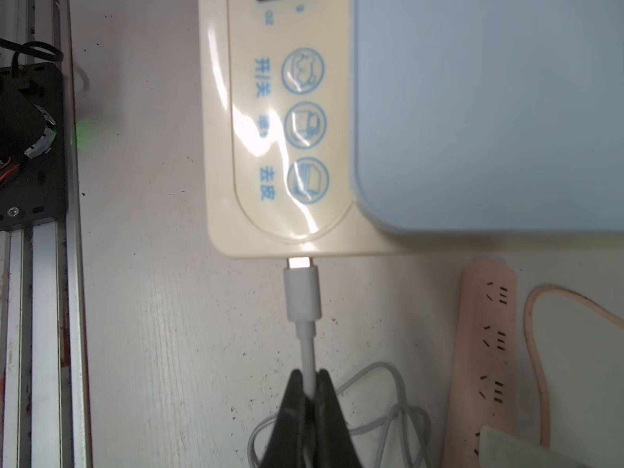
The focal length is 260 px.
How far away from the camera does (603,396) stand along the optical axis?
279mm

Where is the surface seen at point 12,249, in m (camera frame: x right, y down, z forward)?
(-0.294, 0.015, 0.254)

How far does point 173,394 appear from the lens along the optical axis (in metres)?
0.234

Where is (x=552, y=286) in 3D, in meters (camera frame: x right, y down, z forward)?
(0.277, 0.056, 0.312)

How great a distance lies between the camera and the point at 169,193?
29.3 centimetres

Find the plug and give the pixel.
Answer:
(302,294)

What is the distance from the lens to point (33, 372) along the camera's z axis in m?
0.228

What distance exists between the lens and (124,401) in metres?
0.229

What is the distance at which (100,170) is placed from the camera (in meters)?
0.292

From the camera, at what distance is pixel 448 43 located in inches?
2.67

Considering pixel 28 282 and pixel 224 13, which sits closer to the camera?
pixel 224 13

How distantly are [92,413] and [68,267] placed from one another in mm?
129

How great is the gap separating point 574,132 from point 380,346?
0.244 metres

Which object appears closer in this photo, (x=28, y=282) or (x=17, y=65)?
(x=28, y=282)

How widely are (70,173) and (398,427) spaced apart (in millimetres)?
416

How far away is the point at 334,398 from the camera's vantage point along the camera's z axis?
0.080 m

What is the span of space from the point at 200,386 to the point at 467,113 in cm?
27.1

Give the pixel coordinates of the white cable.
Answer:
(306,345)

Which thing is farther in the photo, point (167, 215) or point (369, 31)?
point (167, 215)
